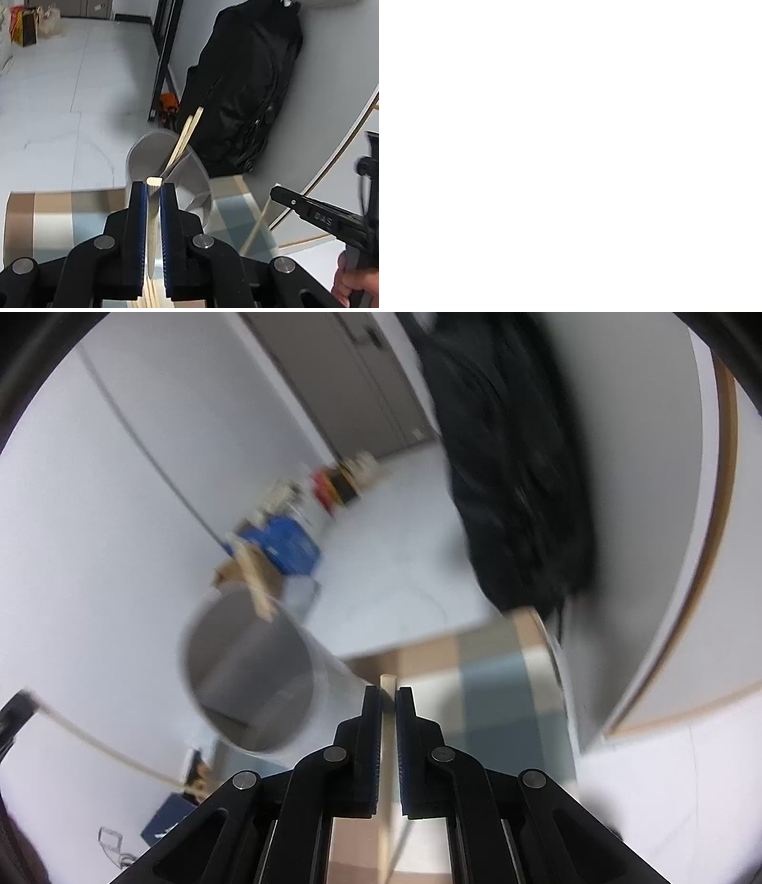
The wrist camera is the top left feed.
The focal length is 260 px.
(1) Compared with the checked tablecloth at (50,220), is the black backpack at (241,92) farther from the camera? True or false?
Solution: True
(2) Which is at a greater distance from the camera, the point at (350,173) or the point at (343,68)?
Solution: I'd go with the point at (350,173).
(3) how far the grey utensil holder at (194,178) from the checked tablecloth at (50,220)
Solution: 23.2 cm
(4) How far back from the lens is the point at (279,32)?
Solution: It's roughly 43.9 cm from the lens.
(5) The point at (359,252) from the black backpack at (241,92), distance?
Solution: I get 35.7 cm.
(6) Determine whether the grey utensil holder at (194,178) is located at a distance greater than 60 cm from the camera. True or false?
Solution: False
